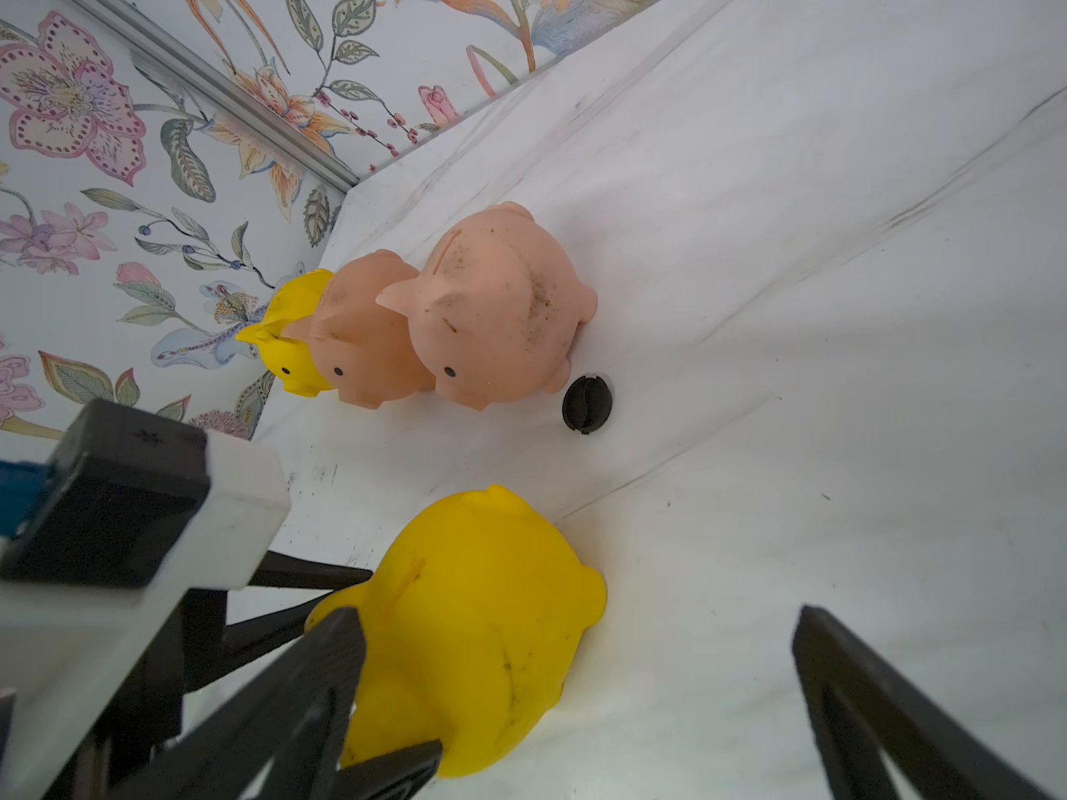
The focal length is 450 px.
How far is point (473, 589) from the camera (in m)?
0.17
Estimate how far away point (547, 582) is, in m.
0.19
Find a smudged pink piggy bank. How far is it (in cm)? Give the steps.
Location: (497, 301)
Edges: (427, 366), (570, 261)
Size in the image = sqrt((570 - 427)**2 + (366 - 261)**2) = 177 px
Real size ~ 10.4 cm
Distance from the camera = focal length * real size / size in the image = 450 * 10.4 / 177 = 26.4 cm
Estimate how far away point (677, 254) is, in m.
0.29
